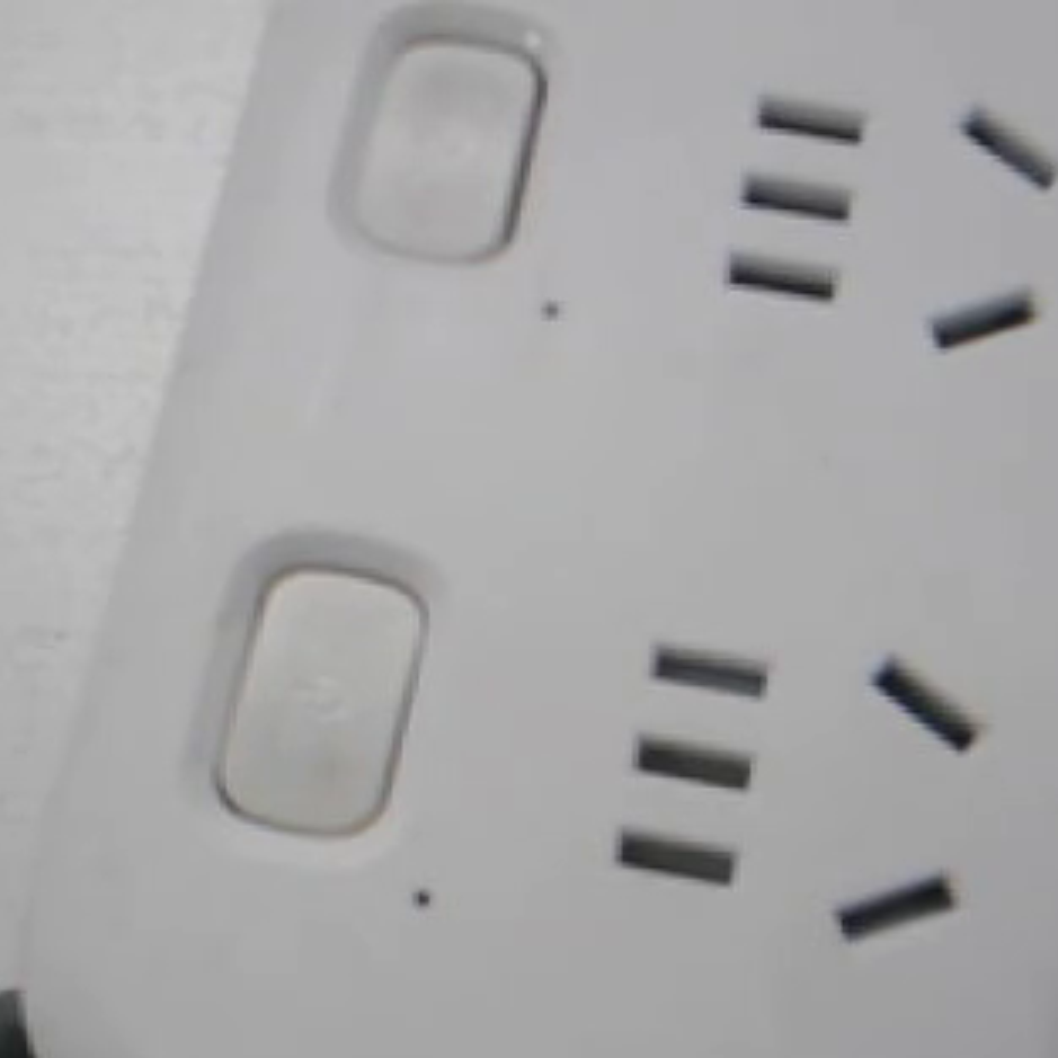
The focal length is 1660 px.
the switch at (322, 691) len: 1.6 centimetres.
the power strip camera range: 9.4 centimetres.
